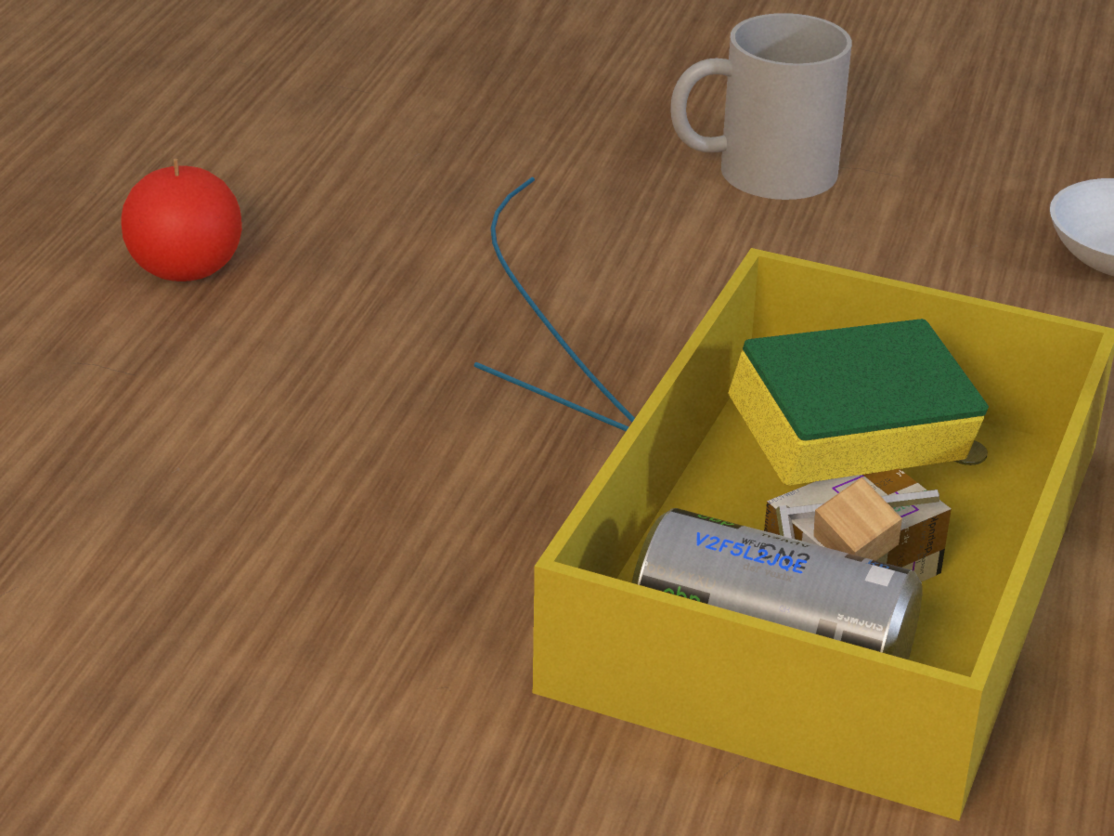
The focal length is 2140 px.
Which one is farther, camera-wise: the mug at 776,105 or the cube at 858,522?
the mug

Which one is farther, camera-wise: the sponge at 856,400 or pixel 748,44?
pixel 748,44

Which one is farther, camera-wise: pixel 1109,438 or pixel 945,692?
pixel 1109,438

